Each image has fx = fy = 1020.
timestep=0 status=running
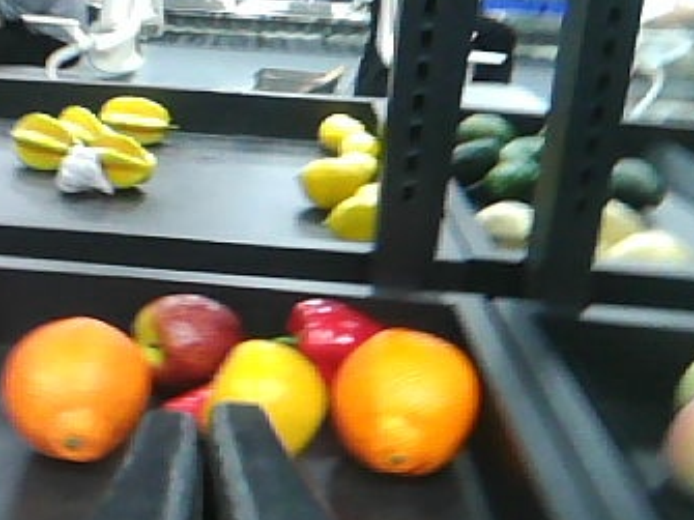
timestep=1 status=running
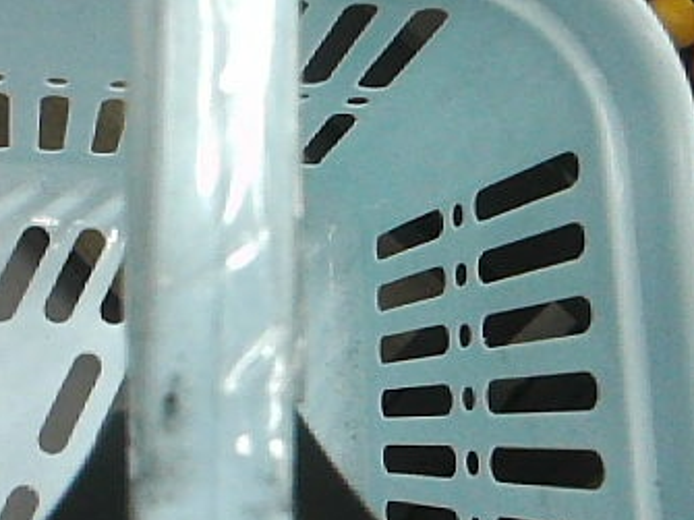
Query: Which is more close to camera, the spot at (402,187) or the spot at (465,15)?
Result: The spot at (465,15).
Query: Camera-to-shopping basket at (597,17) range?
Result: 22.1 cm.
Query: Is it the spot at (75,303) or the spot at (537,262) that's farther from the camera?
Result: The spot at (75,303).
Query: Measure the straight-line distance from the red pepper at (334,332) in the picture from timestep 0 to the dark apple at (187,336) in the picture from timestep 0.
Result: 10.9 cm.
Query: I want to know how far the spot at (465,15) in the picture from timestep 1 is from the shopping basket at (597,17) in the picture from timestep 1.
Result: 2.8 cm.
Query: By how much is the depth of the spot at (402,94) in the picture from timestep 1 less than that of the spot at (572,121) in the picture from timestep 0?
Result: 53.3 cm.
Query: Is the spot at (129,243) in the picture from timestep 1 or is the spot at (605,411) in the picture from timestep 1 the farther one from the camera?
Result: The spot at (605,411) in the picture from timestep 1.
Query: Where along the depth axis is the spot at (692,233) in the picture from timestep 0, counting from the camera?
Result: 130.0 cm.
